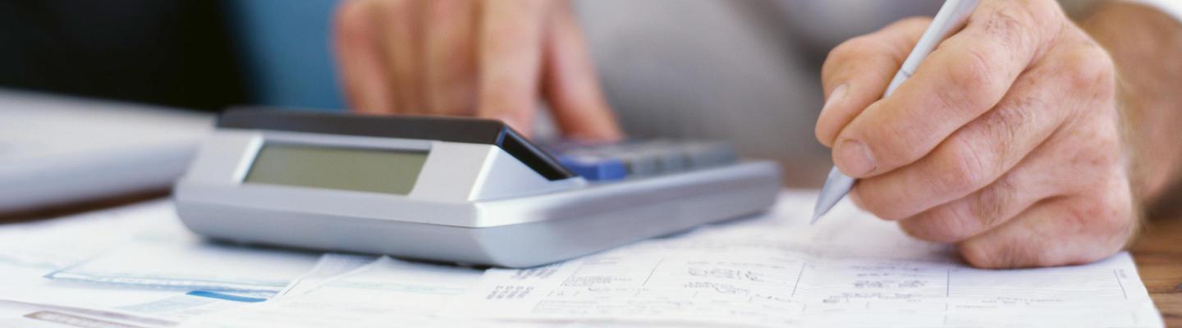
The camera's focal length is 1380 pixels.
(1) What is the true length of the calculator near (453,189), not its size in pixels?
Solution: around 197 mm
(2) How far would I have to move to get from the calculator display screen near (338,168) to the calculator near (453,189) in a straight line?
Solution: Around 55 mm.
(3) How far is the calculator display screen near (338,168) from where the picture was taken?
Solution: Close to 461 mm.
